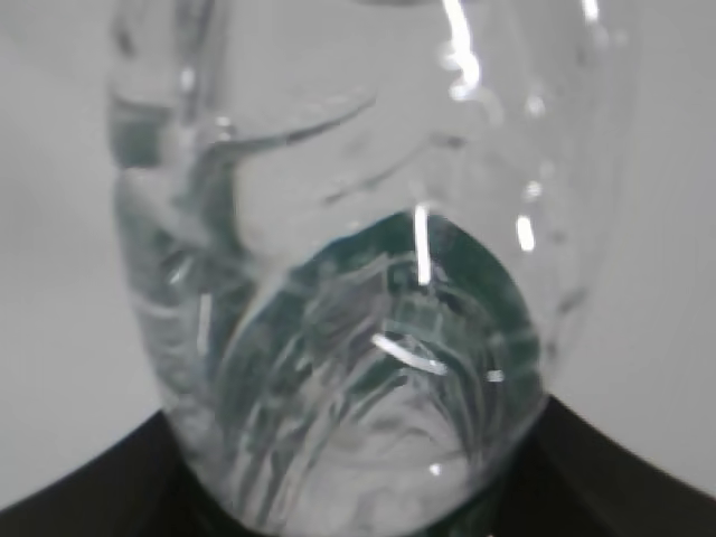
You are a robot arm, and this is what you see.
Prompt: Which of these is closer to the viewer: the surface at (167, 474) or the surface at (50, 429)?
a: the surface at (50, 429) b: the surface at (167, 474)
Response: b

Prompt: Report the depth value at the surface at (68, 144).
a: 31.8 centimeters b: 15.7 centimeters
Response: a

Prompt: Range to the surface at (7, 344)?
a: 33.1 centimeters b: 12.5 centimeters c: 20.3 centimeters d: 7.7 centimeters
Response: a

Prompt: Distance of the surface at (16, 311) from camera < 58 centimeters?
a: Yes b: No
Response: a

Prompt: Determine the additional camera distance of the surface at (56, 206) over the surface at (570, 497).
a: 25.5 centimeters b: 84.4 centimeters c: 46.4 centimeters d: 14.0 centimeters
Response: a

Prompt: Taking depth into account, what's the distance between the surface at (68, 144) and the surface at (167, 474)?
a: 15.0 centimeters b: 21.2 centimeters c: 42.2 centimeters d: 29.9 centimeters
Response: d

